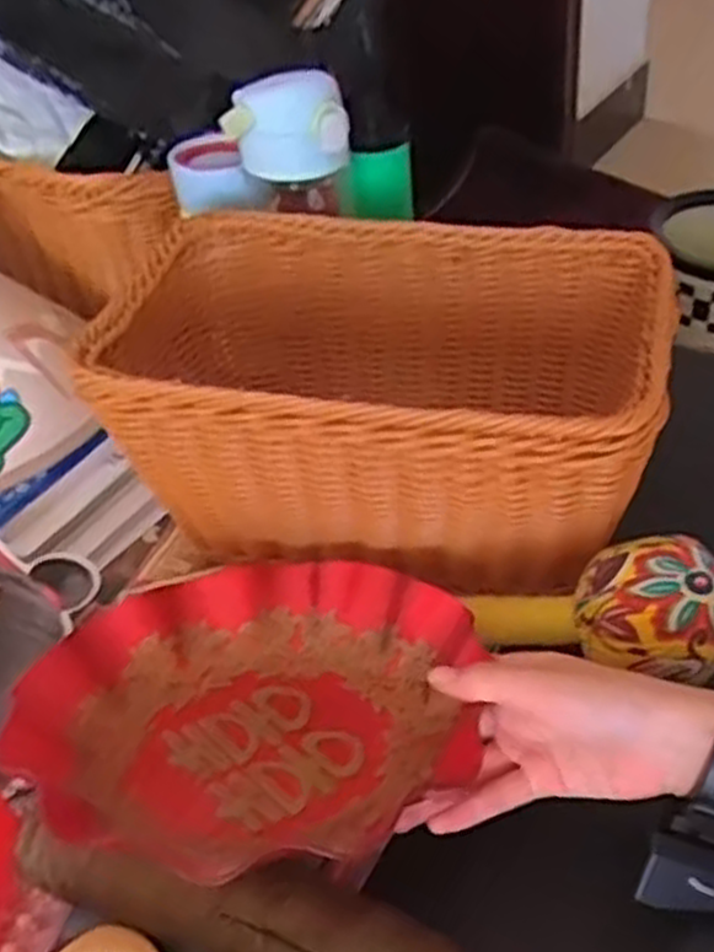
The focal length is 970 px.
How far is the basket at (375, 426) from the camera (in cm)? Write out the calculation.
Edges: (75, 381), (667, 411)
Physical span ≈ 34.1 cm
Span in the image = √((667 - 75)² + (411 - 381)²) = 593 px
Distance from the camera = focal length × physical span / span in the image = 970 × 34.1 / 593 = 55.8 cm
